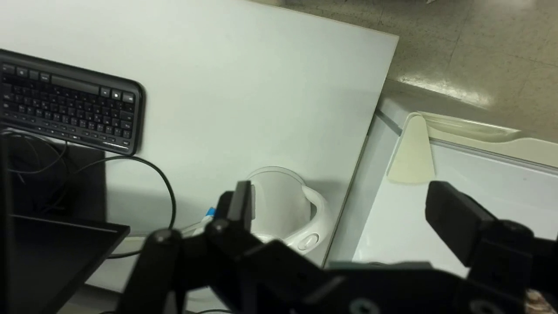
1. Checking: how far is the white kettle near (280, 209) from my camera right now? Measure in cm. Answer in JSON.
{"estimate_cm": 57.0}
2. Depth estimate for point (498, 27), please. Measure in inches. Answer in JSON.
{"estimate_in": 52.0}
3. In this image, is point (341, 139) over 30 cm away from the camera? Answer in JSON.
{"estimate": true}
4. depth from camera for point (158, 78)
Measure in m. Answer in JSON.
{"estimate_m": 0.681}
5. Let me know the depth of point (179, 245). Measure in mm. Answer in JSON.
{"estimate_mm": 104}
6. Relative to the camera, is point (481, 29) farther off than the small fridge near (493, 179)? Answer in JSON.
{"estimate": true}
